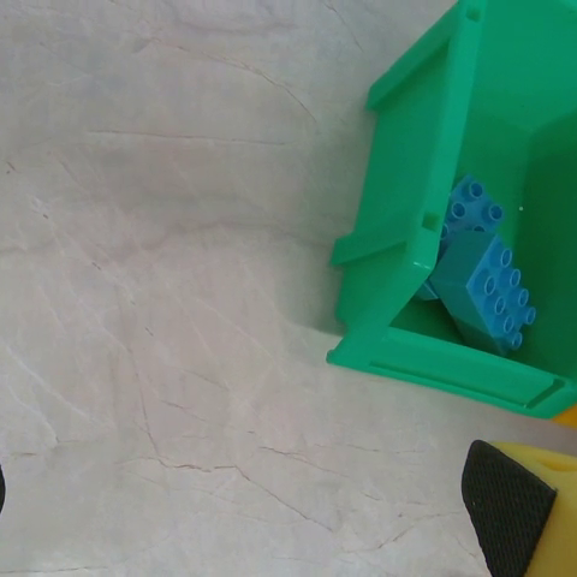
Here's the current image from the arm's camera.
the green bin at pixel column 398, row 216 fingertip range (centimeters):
13
